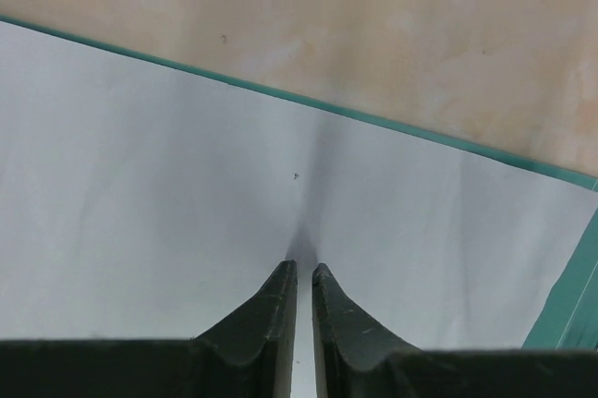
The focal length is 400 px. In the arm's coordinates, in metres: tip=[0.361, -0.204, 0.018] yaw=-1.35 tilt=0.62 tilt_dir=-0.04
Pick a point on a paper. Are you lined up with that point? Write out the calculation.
Paper: at (145, 179)
Spot straight below the gripper: (298, 269)
Error right in the picture: about -0.053 m
Error up in the picture: about 0.035 m
Picture right, in the arm's axes = (cos(yaw), sin(yaw)) = (cos(-1.35), sin(-1.35)) = (0.219, -0.976)
Picture up, in the arm's axes = (-sin(yaw), cos(yaw)) = (0.976, 0.219)
Move = error right * picture right + error up * picture up = -0.053 * (0.219, -0.976) + 0.035 * (0.976, 0.219) = (0.023, 0.059) m
Target = tip + move = (0.361, -0.204) + (0.023, 0.059) = (0.384, -0.145) m
Length of the move = sqrt(0.023^2 + 0.059^2) = 0.063 m
Lined up (within 0.02 m)? 0.063 >= 0.02, so no
